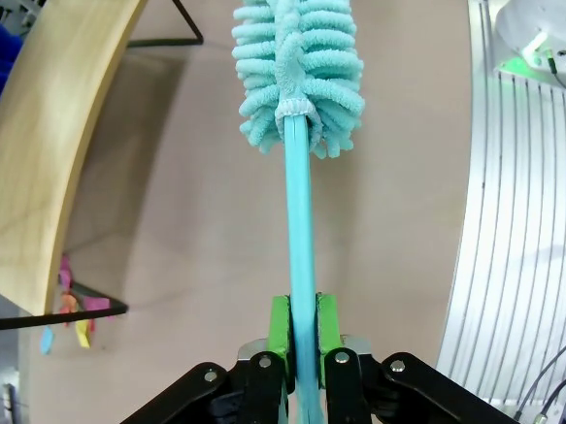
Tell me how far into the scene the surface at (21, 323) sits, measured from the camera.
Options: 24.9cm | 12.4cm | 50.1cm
24.9cm
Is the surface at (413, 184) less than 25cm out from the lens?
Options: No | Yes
No
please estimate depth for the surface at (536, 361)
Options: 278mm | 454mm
454mm
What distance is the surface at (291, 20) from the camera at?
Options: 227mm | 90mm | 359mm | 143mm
143mm
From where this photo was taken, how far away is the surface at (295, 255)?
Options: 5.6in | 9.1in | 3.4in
5.6in
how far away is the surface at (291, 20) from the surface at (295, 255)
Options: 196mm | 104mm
104mm
